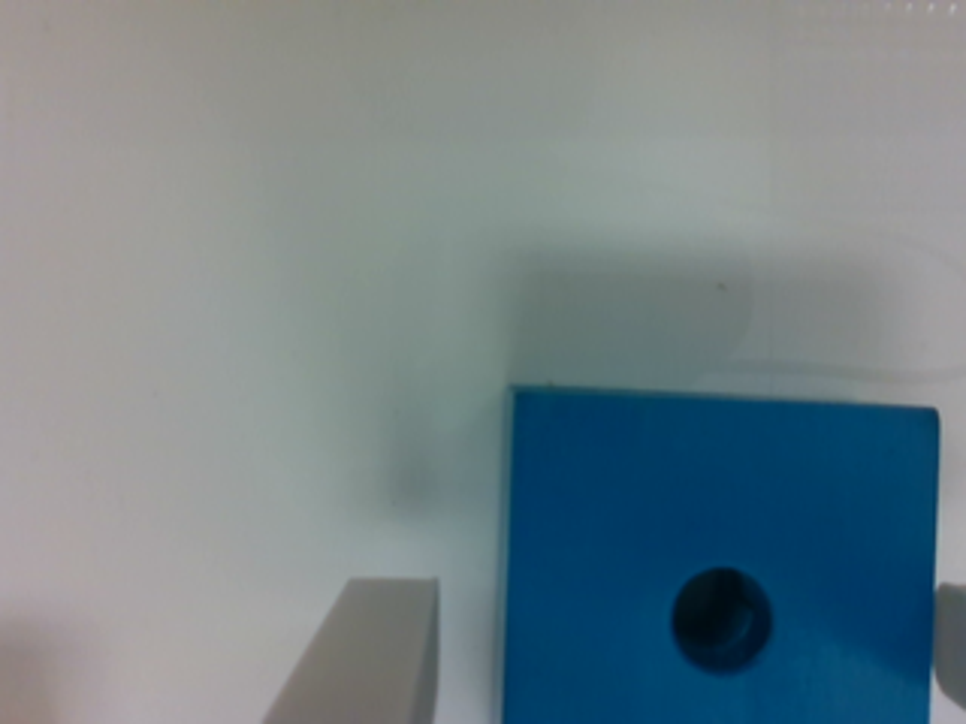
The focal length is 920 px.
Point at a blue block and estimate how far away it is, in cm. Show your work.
Pixel: (722, 559)
Opposite edges: (511, 555), (930, 568)
Span in pixels = √((930 - 511)² + (568 - 555)²) = 419 px
Real span ≈ 6.8 cm
Depth = focal length · real span / span in pixels = 920 · 6.8 / 419 = 14.9 cm
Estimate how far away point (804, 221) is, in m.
0.179
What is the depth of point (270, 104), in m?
0.174
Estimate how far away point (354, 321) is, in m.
0.175
